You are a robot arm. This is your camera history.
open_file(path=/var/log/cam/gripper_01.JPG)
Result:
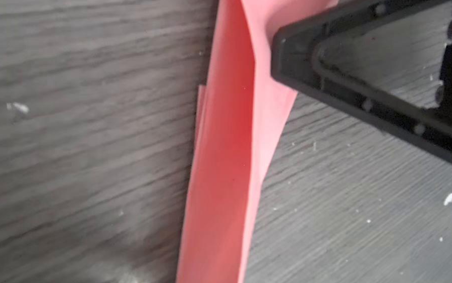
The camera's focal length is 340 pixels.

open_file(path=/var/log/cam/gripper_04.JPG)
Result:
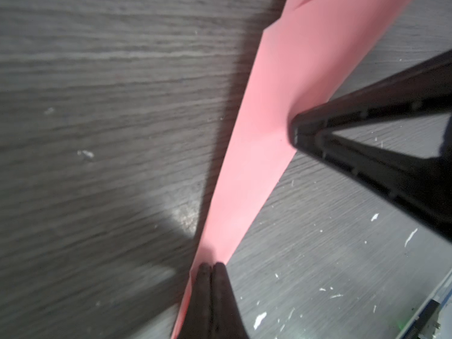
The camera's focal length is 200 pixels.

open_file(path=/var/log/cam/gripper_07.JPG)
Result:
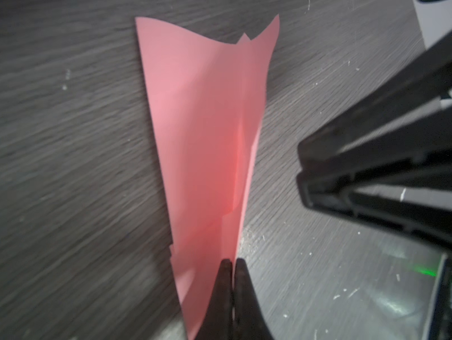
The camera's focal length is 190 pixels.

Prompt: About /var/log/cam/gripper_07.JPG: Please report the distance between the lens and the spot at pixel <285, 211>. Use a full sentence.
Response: The depth of the spot at pixel <285, 211> is 0.14 m.

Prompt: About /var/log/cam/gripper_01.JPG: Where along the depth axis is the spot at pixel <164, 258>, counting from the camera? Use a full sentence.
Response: The distance between the lens and the spot at pixel <164, 258> is 0.10 m.

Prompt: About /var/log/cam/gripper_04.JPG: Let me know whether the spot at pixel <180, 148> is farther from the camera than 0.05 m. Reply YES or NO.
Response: YES.

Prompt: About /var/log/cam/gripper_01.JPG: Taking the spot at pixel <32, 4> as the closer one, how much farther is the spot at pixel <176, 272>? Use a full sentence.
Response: The difference in camera distance, the spot at pixel <176, 272> minus the spot at pixel <32, 4>, is 0.03 m.

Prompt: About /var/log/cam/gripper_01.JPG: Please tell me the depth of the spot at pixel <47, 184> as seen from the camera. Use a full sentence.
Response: The spot at pixel <47, 184> appears at a camera distance of 0.08 m.

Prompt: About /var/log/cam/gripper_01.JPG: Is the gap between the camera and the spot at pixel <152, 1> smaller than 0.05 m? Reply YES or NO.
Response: NO.

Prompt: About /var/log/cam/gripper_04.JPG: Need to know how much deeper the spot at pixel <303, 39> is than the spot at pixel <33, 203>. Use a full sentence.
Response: The depth offset of the spot at pixel <303, 39> relative to the spot at pixel <33, 203> is 0.04 m.

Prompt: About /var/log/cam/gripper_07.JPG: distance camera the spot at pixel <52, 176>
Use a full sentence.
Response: By my estimate, the spot at pixel <52, 176> is 0.08 m from the camera.

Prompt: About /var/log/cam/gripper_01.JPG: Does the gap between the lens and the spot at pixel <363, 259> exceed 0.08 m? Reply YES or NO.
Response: YES.

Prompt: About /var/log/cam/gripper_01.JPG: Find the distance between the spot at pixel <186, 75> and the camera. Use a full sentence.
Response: The spot at pixel <186, 75> appears at a camera distance of 0.10 m.

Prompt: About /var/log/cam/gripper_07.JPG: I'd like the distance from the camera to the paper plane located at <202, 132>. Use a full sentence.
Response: Looking through the camera, the paper plane located at <202, 132> is about 0.11 m away.

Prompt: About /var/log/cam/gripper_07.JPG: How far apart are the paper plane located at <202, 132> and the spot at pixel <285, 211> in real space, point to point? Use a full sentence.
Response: Taking depth into account, the paper plane located at <202, 132> and the spot at pixel <285, 211> are 0.08 m apart.

